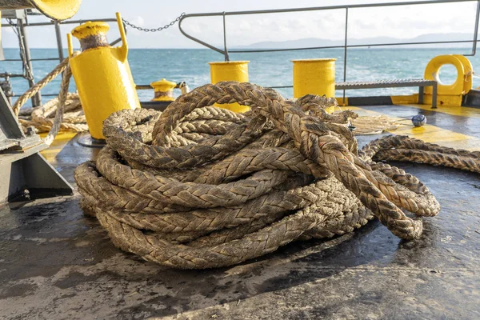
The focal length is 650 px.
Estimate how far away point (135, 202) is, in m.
2.84
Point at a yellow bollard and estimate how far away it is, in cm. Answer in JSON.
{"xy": [101, 74], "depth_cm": 430.5}
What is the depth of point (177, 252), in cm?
278.5
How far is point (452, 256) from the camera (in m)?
2.83
